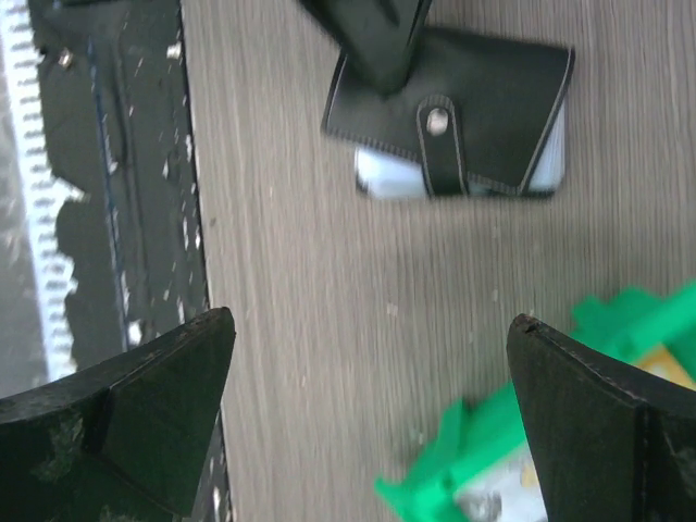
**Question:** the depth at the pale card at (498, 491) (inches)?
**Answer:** The pale card at (498, 491) sits about 9.4 inches away.

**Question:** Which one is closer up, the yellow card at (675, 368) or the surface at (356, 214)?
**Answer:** The yellow card at (675, 368) is closest.

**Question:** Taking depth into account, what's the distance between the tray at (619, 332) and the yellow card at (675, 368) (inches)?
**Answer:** About 2.7 inches, straight-line.

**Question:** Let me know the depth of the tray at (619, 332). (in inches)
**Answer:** That's 6.8 inches.

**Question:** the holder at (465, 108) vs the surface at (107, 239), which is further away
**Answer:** The surface at (107, 239) is further.

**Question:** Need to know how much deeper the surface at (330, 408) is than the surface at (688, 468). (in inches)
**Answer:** 8.9 inches behind.

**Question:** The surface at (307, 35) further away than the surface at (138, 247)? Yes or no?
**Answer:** no

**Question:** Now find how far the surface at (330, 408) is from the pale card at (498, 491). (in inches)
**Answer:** roughly 4.2 inches

